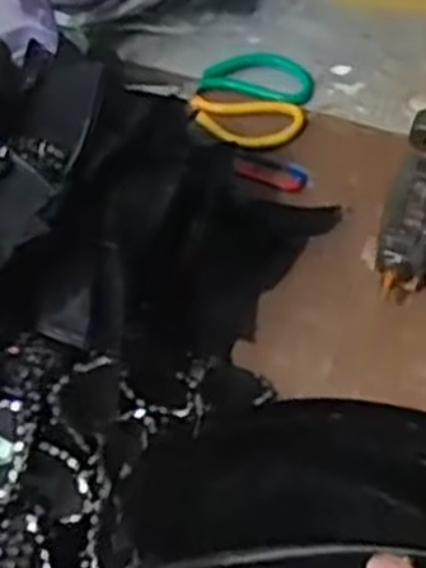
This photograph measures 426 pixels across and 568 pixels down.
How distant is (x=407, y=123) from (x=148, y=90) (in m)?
0.235

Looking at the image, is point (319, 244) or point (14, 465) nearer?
point (14, 465)

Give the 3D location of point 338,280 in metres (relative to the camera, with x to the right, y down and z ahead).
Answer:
(0.099, -0.003, 0.779)

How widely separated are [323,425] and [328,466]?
0.049ft

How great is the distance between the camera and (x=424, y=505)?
0.326 m

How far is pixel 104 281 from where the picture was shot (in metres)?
0.669

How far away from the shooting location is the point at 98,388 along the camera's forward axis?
0.673 meters

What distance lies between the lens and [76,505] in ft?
2.074

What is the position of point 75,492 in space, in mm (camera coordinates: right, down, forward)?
(-84, 128, 632)

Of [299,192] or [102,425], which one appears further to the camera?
[299,192]

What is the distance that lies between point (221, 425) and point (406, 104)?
627mm

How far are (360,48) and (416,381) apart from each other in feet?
1.102

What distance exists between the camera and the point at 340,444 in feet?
1.015

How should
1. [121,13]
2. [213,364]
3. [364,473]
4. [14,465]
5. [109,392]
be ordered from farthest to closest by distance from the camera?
[121,13] > [213,364] > [109,392] > [14,465] > [364,473]

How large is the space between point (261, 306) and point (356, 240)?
96 millimetres

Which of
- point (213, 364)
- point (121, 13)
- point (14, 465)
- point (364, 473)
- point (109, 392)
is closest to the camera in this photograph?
point (364, 473)

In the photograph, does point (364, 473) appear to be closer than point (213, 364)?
Yes

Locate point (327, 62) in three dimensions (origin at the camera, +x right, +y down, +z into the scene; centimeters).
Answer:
(10.6, -20.5, 89.9)

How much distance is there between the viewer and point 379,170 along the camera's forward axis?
82.8cm

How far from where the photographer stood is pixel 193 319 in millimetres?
758

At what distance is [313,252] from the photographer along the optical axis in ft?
2.613

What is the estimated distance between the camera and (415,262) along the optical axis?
0.753 m

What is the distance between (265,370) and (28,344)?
7.41 inches
